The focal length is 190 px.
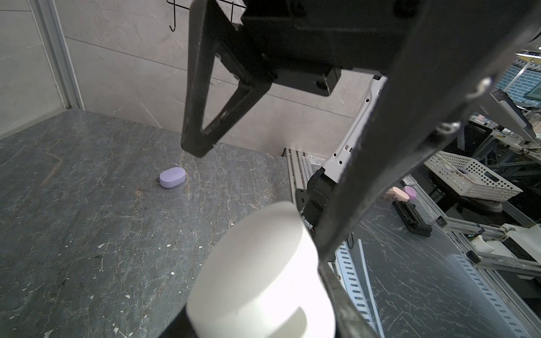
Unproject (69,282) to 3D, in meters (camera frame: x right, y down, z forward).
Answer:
(-0.295, 0.169, 0.277)

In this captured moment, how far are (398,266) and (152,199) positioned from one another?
0.592 m

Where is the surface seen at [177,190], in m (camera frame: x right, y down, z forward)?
(-0.223, 0.069, 0.456)

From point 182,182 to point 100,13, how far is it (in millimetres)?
491

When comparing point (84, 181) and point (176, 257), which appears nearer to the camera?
point (176, 257)

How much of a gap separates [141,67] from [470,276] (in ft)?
3.526

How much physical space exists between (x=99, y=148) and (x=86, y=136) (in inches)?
2.48

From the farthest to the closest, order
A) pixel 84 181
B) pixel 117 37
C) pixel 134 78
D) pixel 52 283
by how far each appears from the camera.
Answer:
pixel 134 78, pixel 117 37, pixel 84 181, pixel 52 283

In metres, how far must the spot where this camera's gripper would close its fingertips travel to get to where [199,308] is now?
0.042

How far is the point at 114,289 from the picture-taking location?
28.5 centimetres

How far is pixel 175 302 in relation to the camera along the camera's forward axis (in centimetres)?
29.2

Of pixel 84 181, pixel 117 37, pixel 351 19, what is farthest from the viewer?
pixel 117 37

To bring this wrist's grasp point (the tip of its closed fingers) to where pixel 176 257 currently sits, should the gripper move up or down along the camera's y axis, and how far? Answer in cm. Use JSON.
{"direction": "down", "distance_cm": 11.4}

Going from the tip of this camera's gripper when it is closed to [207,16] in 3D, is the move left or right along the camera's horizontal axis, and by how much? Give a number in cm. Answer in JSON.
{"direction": "left", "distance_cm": 3.1}

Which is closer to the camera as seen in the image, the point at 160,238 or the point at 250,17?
the point at 250,17

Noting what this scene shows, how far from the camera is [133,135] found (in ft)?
1.855

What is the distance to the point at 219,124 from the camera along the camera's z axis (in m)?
0.124

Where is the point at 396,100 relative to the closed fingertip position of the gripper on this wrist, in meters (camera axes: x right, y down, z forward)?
(0.032, -0.065, -0.047)

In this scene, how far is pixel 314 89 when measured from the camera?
123mm

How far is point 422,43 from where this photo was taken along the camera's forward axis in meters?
0.044

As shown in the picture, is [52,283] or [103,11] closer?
[52,283]

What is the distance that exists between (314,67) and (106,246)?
1.381 feet

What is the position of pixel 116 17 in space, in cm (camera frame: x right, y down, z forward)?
(-42.2, -36.4, 51.7)

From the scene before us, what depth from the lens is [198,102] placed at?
107 millimetres

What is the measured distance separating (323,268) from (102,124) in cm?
73.8

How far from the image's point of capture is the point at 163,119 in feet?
2.225

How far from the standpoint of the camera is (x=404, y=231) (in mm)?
553
